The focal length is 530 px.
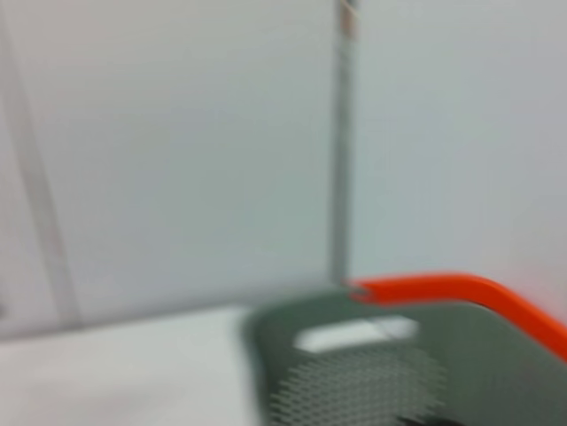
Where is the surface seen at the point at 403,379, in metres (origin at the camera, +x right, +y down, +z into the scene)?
(0.112, 0.160, 0.528)

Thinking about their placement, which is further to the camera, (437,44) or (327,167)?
(327,167)

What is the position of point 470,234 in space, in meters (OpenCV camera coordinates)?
(0.191, 0.020, 0.568)

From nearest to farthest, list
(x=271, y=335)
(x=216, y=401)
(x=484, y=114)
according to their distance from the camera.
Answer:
(x=271, y=335) → (x=484, y=114) → (x=216, y=401)

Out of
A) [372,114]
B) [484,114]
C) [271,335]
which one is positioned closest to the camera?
[271,335]

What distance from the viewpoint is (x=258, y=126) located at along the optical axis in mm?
683

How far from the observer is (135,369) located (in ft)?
2.212

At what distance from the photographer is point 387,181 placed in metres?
0.732

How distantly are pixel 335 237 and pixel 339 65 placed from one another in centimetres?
25.1

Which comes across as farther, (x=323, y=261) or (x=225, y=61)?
(x=323, y=261)

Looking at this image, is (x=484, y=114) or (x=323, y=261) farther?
(x=323, y=261)

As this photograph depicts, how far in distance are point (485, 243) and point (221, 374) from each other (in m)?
0.349

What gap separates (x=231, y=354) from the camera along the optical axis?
2.295ft

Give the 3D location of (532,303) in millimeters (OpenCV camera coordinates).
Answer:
(218, 79, 486)

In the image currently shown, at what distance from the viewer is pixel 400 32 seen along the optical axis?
0.673m

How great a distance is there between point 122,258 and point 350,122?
35.2cm

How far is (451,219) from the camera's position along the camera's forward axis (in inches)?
23.52

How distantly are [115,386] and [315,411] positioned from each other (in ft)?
0.894

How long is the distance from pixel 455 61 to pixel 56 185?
47.9 centimetres

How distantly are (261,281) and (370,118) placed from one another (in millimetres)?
282

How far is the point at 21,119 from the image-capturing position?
60.2 cm

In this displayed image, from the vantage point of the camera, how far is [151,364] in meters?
0.683

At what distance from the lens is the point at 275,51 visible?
0.646m
